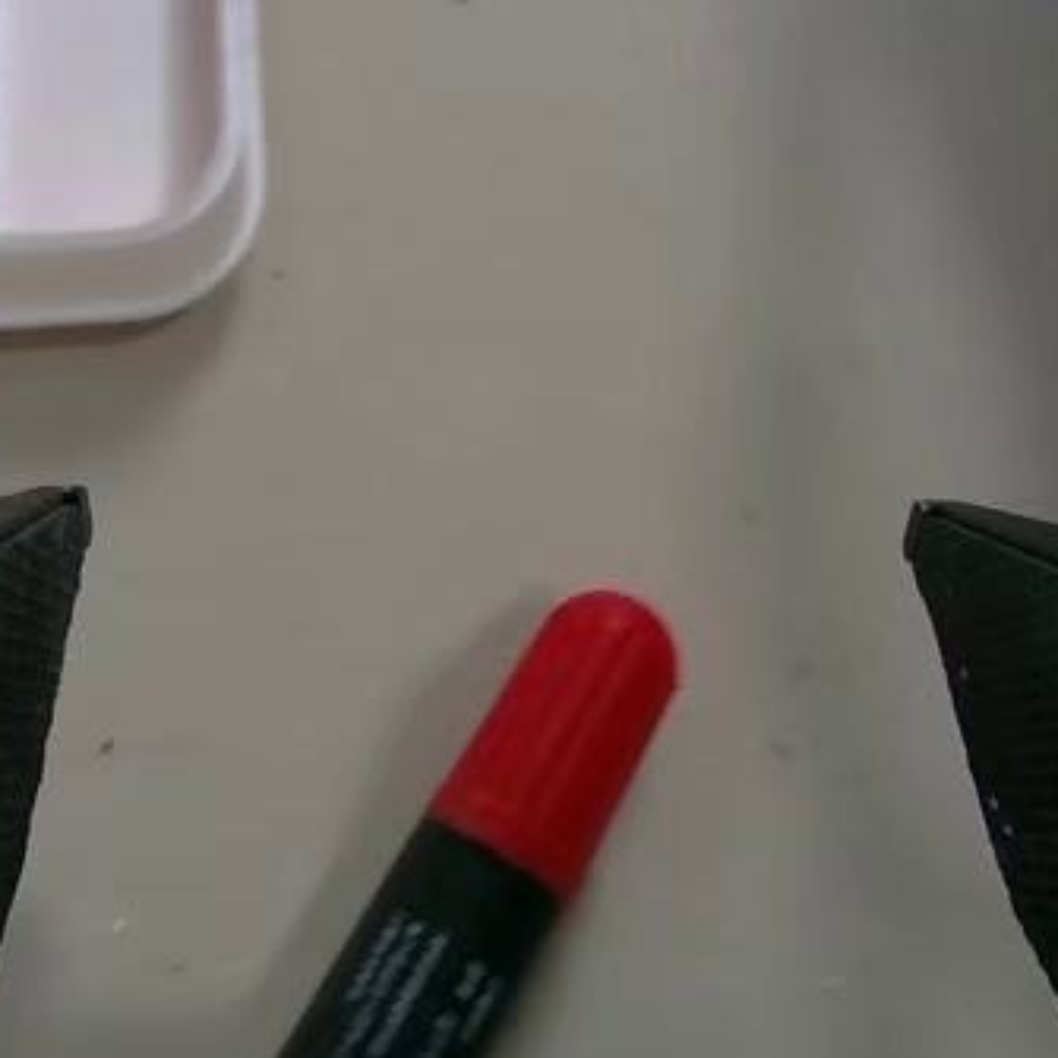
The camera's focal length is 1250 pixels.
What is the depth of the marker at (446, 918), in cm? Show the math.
Actual span ≈ 1.6 cm
Opposite edges: (383, 881), (525, 965)
Span in the image = sqrt((525 - 383)^2 + (965 - 881)^2) = 165 px
Depth = focal length * actual span / span in the image = 1250 * 1.6 / 165 = 12.1 cm
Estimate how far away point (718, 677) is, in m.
0.139
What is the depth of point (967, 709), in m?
0.092
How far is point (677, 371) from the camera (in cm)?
15.7
